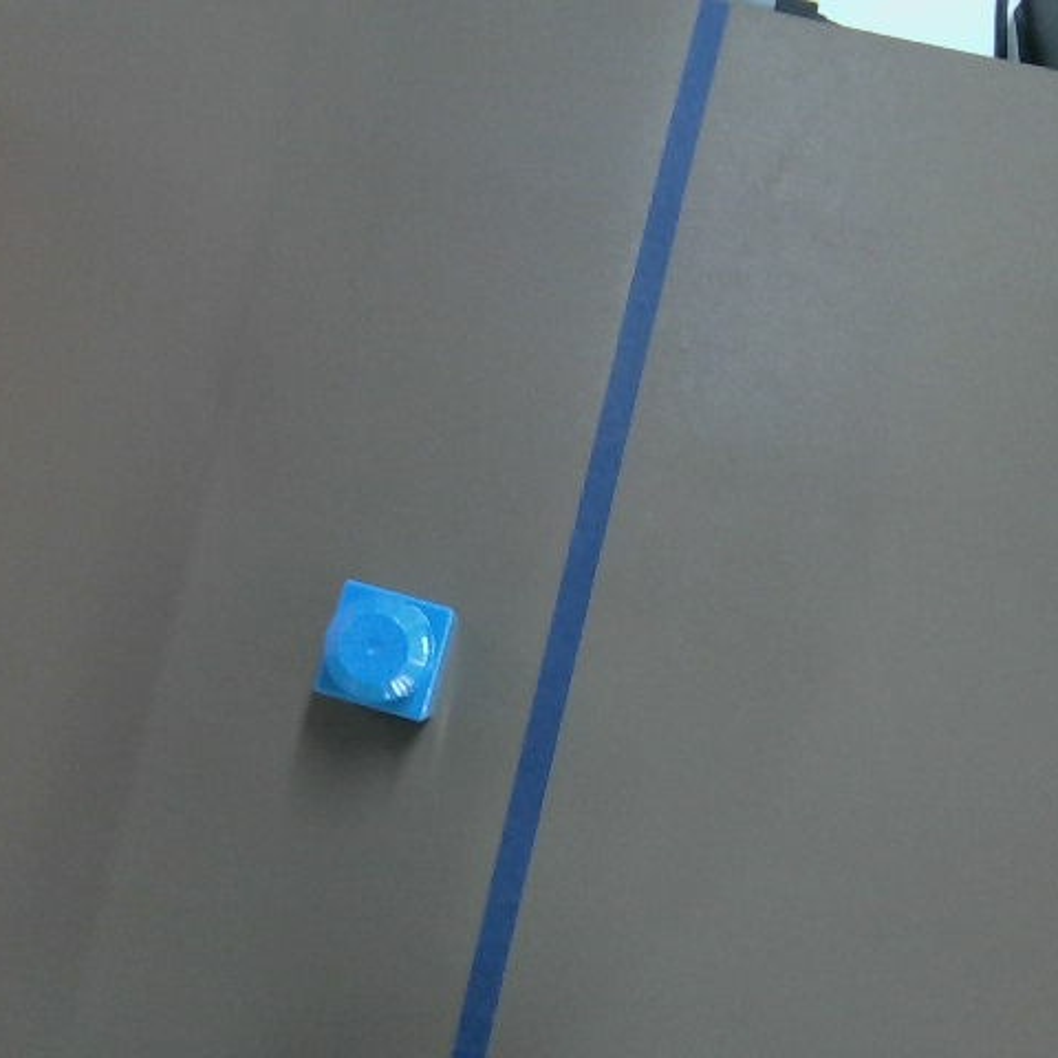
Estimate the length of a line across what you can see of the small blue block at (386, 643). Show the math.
Real size: about 3.0 cm
Endpoints: (368, 708), (400, 596)
Size in pixels = sqrt((400 - 368)^2 + (708 - 596)^2) = 116 px
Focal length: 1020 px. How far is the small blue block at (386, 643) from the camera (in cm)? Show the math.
Depth = focal length * real size / size in pixels = 1020 * 3.0 / 116 = 26.4 cm
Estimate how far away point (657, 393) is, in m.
0.33
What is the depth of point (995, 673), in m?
0.31
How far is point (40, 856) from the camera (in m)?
0.30
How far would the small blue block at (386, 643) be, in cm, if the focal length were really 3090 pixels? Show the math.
Depth = focal length * real size / size in pixels = 3090 * 3.0 / 116 = 79.9 cm
